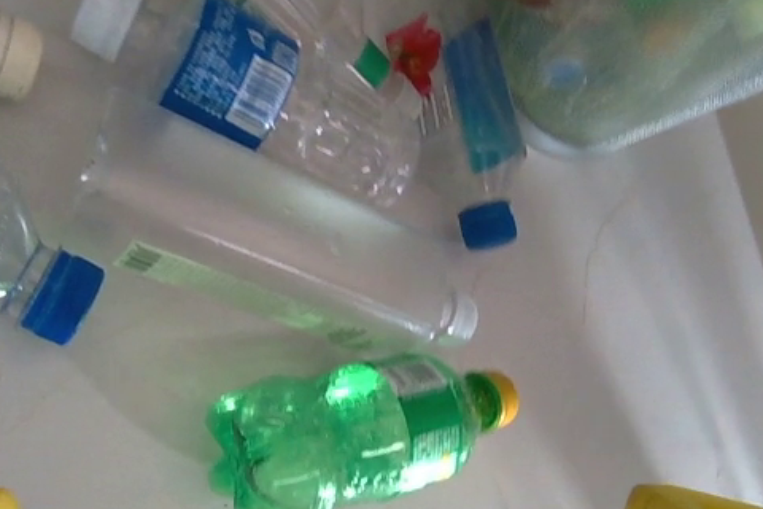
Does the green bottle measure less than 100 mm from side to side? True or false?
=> true
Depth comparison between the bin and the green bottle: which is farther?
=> the bin
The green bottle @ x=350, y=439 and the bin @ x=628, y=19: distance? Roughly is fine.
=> 280 mm
